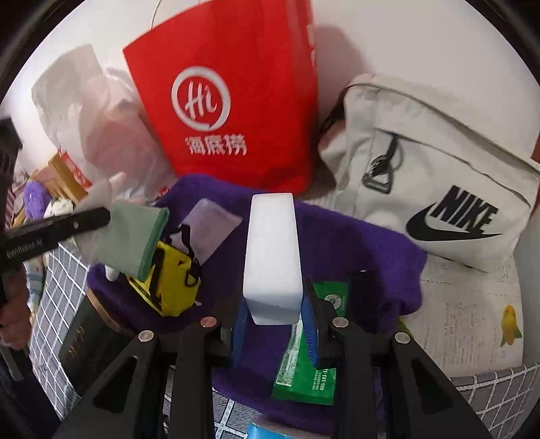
[request] what is distance of the sponge @ (272,256) to the camera
I need it in meters.
[reply] 0.11m
[request] Is the purple cloth @ (354,242) located more distant from the camera compared to point (163,132)?
[reply] no
[request] Please compute the straight-line distance between point (163,132) and the sponge @ (272,256). I need it in meters.
[reply] 0.27m
[request] What's the distance from my viewpoint to point (164,80), in meters?
[reply] 0.18m
[request] Camera-wise, point (258,300) or point (242,114), which is closer?
[reply] point (258,300)
[request] Hey, which is nearer the camera, point (282,339) or point (352,64)?
[reply] point (282,339)
[request] If I'm looking through this camera, how far away is point (412,242), in meters?
[reply] 0.19m
